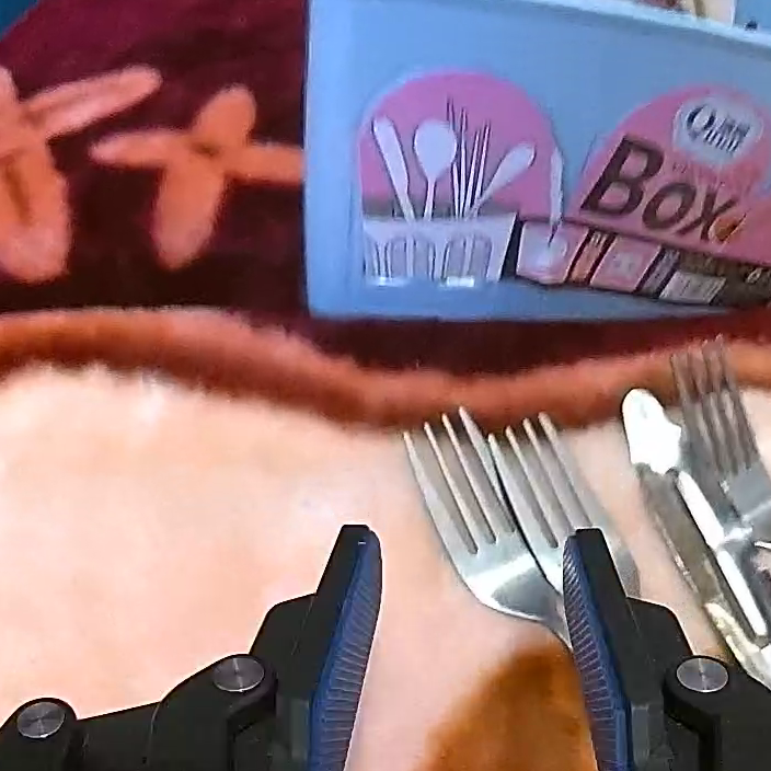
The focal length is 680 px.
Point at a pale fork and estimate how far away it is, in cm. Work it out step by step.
Pixel: (459, 483)
Opposite edges: (448, 556), (515, 525)
Size in the image = √((515 - 448)² + (556 - 525)²) = 74 px
True size ≈ 1.9 cm
Depth = focal length × true size / size in the image = 680 × 1.9 / 74 = 17.5 cm
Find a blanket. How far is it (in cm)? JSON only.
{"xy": [64, 434], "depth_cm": 16.0}
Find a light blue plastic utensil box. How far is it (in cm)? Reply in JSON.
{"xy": [452, 13], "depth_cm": 13.7}
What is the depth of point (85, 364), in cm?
17.5
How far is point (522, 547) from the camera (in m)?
0.165
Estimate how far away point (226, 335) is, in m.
0.191
